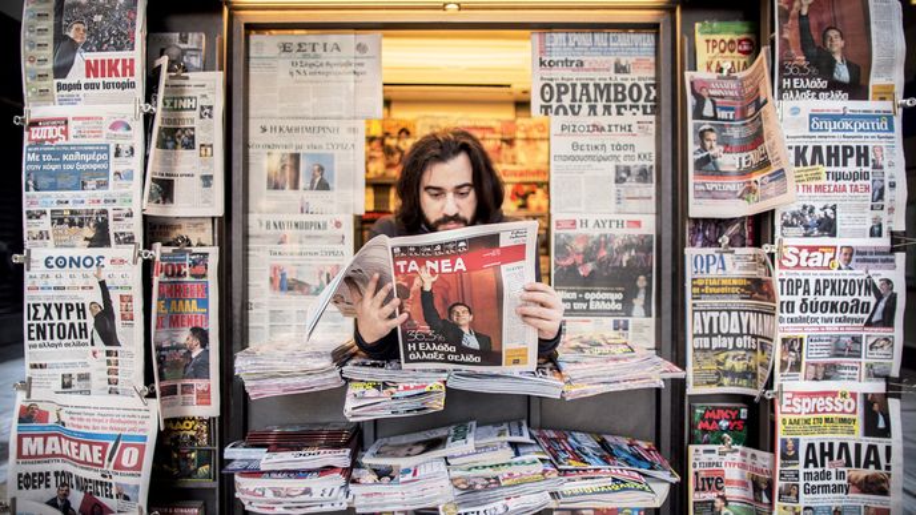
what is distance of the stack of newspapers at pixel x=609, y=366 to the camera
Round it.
Approximately 1.4 m
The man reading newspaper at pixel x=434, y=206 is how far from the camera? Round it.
Approximately 1.5 m
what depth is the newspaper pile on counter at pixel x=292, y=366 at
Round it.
Approximately 1.4 m
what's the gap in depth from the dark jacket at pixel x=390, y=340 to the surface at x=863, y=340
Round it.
Approximately 0.3 m
